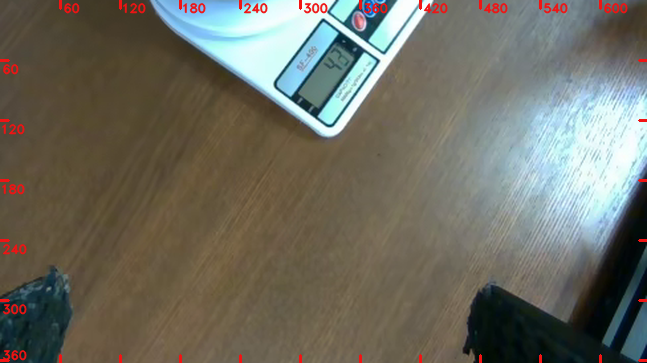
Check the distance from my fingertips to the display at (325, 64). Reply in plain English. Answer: Measured from the fingertips, the display at (325, 64) is 258 mm away.
